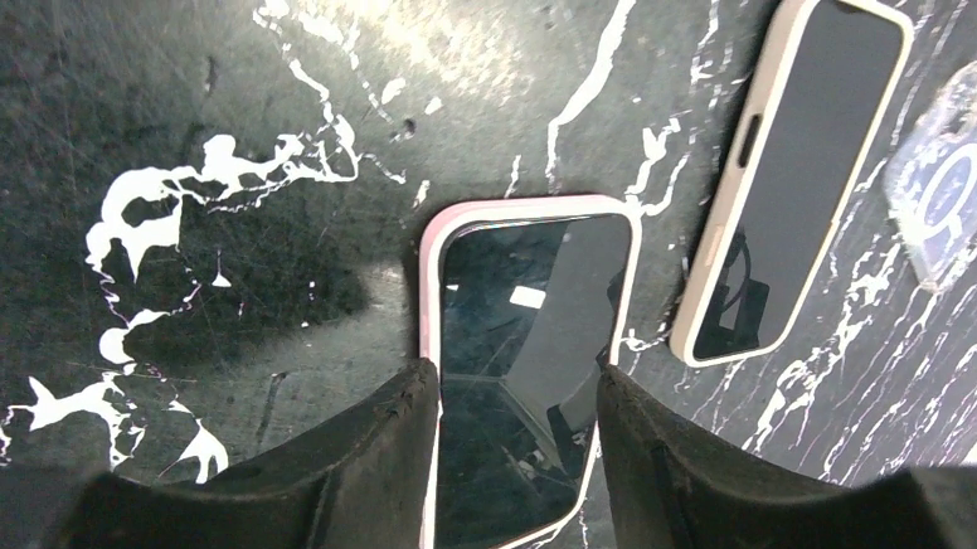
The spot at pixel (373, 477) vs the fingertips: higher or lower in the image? lower
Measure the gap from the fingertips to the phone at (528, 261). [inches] 1.5
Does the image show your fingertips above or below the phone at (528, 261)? below
